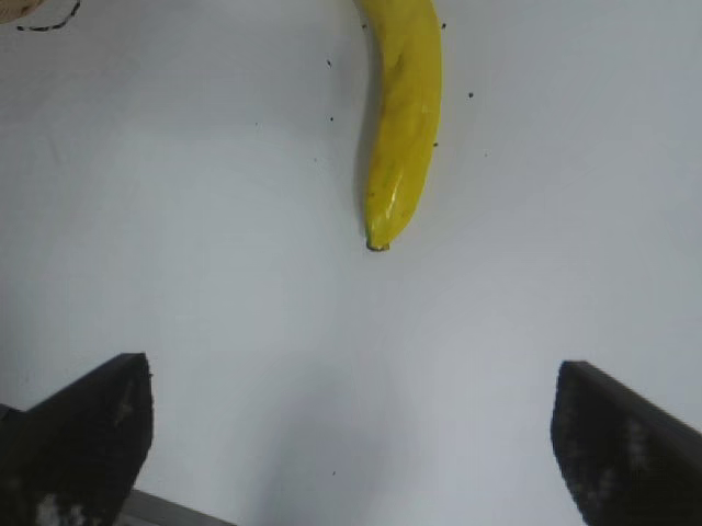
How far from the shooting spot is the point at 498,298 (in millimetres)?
350

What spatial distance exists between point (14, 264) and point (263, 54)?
7.78 inches

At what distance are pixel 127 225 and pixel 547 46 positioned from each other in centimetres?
27.6

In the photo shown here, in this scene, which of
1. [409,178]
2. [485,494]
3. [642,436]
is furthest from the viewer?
[485,494]

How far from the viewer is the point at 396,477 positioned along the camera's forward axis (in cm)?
35.6

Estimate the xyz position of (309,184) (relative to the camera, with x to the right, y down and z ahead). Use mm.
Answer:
(-27, -41, 345)

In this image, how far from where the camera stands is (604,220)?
0.348 meters

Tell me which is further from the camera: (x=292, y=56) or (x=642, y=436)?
(x=292, y=56)

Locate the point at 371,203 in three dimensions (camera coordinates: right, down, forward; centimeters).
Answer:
(0.9, -2.7, 31.4)

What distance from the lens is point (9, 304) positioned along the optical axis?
34.6 centimetres

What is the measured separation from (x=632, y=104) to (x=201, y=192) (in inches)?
10.51

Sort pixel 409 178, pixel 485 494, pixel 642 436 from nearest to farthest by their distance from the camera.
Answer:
1. pixel 642 436
2. pixel 409 178
3. pixel 485 494

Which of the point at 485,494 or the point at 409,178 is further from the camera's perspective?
the point at 485,494

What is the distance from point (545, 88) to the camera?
1.125ft

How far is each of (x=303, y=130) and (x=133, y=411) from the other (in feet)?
0.836

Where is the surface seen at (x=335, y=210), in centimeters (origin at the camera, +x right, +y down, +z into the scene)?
(-1.2, -2.5, 34.6)

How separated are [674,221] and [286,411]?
0.266m

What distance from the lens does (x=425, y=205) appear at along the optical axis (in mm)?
346

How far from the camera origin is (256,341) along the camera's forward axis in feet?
1.147

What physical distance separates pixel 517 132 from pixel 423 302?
119 mm

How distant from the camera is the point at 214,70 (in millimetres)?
340

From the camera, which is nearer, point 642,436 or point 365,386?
point 642,436

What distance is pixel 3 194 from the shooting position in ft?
1.124
